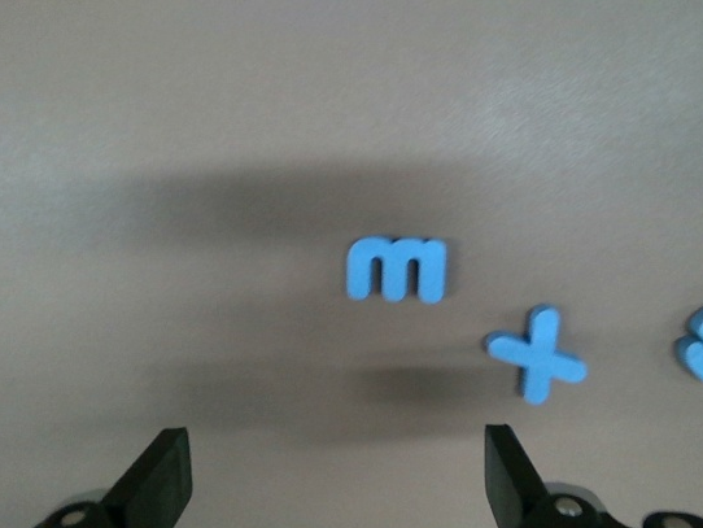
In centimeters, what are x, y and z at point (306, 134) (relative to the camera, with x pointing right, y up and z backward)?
(-1.7, 4.9, -18.8)

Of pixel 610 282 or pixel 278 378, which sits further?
pixel 278 378

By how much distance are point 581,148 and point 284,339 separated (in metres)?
0.135

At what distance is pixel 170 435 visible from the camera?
143 mm

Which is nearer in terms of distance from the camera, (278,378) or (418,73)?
(418,73)

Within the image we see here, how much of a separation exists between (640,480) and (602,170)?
125 millimetres

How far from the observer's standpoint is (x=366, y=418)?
207 mm

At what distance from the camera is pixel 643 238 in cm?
18.0

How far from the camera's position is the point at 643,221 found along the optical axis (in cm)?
17.9

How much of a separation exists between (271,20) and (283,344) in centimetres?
12.4

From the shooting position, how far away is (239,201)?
7.72 inches

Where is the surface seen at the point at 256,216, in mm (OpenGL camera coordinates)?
(-37, 19, -196)

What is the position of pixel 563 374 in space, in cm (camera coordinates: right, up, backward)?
(8.1, -4.2, -18.8)

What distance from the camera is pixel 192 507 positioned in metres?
0.224

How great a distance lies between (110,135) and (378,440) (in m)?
0.162

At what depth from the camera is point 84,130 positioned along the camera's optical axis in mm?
198

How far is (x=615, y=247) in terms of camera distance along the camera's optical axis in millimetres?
182

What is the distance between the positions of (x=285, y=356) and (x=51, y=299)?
102 mm

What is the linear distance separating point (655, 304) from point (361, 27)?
15.0cm

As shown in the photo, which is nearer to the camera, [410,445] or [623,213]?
[623,213]

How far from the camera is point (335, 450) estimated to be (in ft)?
0.692
